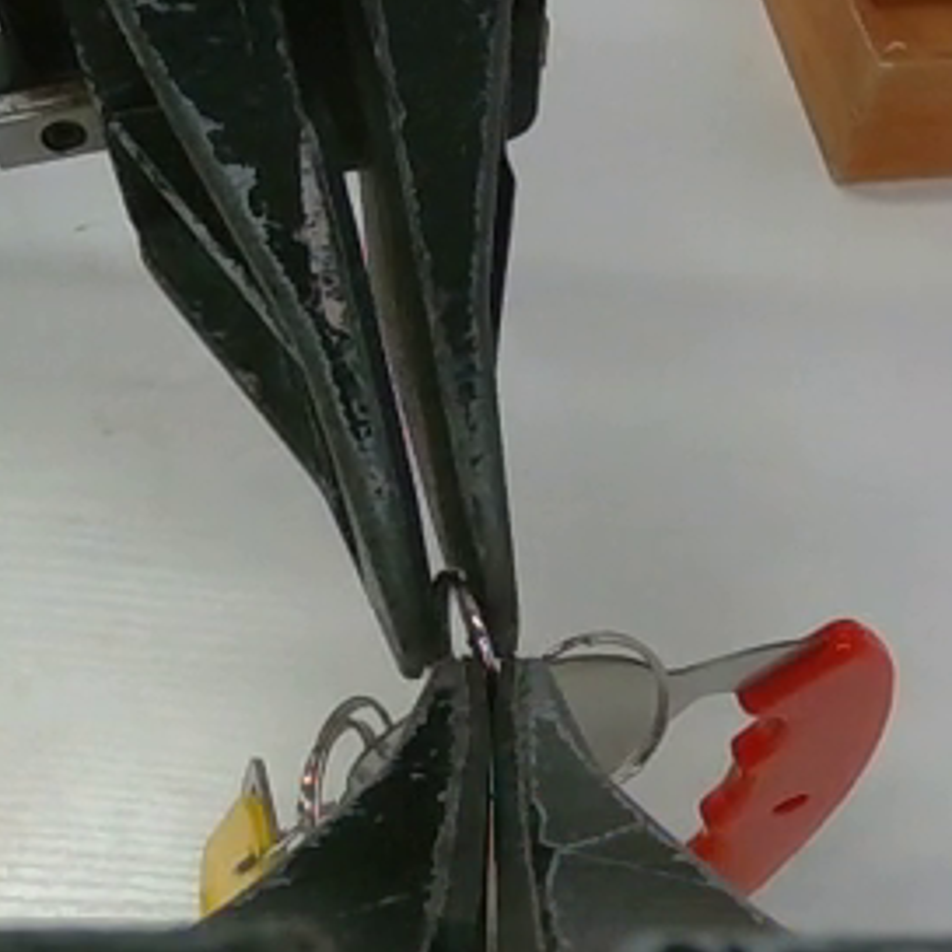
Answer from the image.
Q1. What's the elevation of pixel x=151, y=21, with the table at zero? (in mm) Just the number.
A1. 219

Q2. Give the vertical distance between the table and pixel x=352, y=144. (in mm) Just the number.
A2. 202

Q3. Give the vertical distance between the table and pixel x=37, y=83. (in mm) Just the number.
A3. 180

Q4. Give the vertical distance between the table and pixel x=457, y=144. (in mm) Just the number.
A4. 208

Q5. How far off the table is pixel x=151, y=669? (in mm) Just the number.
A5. 0

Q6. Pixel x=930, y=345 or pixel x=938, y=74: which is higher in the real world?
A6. pixel x=938, y=74

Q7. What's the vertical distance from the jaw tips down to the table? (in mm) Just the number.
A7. 171

